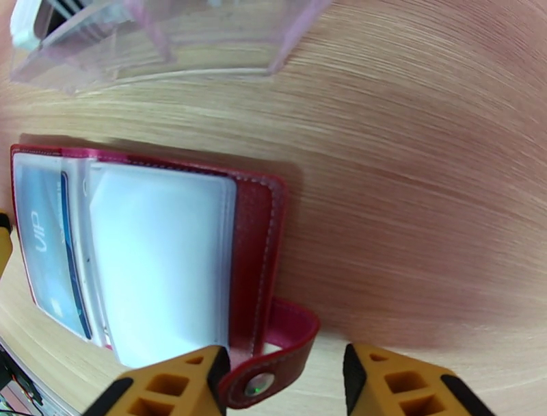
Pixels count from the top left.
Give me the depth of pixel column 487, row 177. Its depth is about 0.076 m.
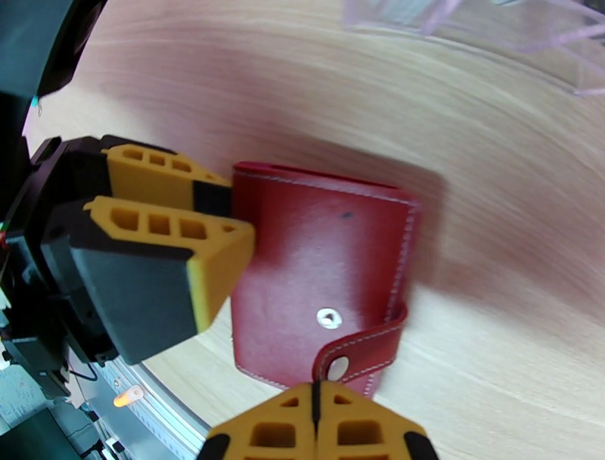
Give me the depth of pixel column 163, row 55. Its depth is about 0.150 m.
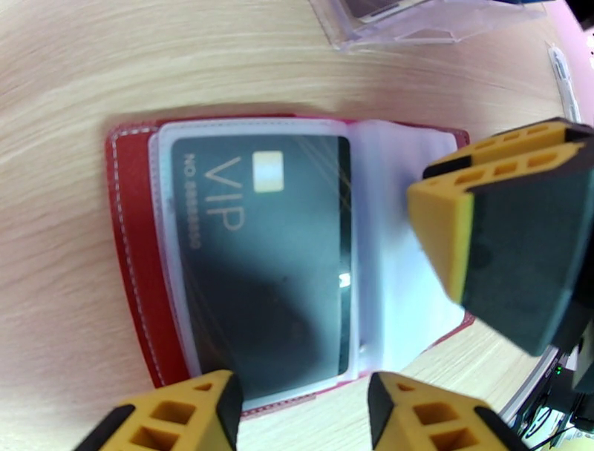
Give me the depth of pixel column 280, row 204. Its depth is about 0.089 m.
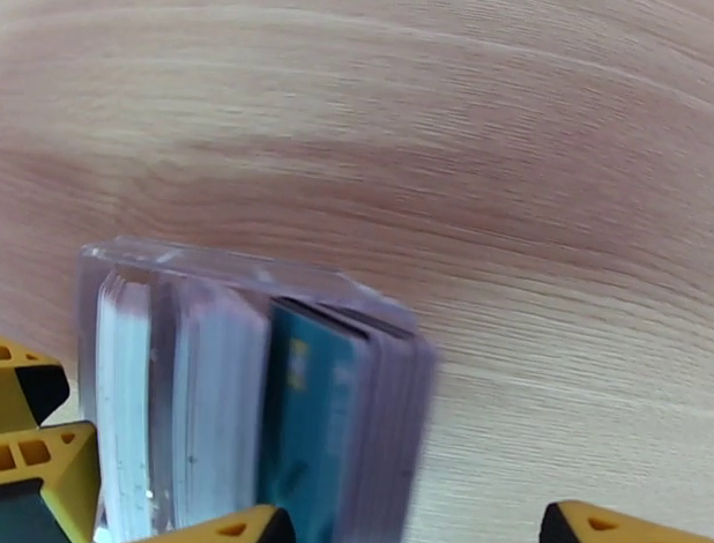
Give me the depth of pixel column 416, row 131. Its depth is about 0.161 m.
